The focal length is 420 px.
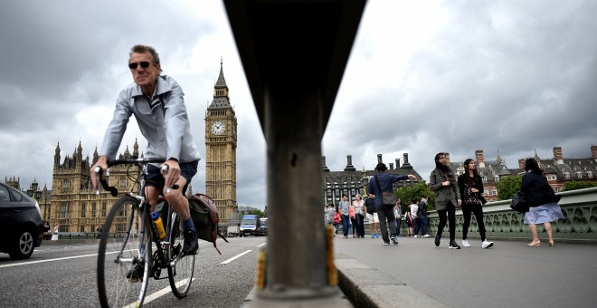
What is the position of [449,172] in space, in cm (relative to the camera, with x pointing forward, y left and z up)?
(840, -304, -37)

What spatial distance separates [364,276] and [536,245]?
5865 mm

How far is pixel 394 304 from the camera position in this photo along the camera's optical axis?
2129mm

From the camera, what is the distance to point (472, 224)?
12438 mm

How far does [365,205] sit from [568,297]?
1342cm

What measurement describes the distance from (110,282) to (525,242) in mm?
8703

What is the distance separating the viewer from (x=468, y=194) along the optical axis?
804 centimetres

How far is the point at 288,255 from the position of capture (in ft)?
3.96

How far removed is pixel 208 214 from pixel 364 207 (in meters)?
13.8

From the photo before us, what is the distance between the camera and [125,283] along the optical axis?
2.66 m

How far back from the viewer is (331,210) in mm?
19719

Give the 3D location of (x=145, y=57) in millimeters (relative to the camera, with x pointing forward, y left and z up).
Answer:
(3059, 1128, 709)

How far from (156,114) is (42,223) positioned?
684 cm

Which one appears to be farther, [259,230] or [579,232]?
[259,230]

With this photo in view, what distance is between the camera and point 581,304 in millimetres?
2412

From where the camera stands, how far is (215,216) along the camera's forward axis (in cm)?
372

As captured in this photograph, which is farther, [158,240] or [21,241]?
[21,241]

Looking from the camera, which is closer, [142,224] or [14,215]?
[142,224]

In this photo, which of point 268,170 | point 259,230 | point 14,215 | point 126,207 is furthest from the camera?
point 259,230

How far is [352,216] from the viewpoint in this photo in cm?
1905

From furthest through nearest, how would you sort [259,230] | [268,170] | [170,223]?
[259,230] → [170,223] → [268,170]

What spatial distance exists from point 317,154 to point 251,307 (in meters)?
0.49

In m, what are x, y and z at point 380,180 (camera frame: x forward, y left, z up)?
(9.78, -1.93, -0.63)
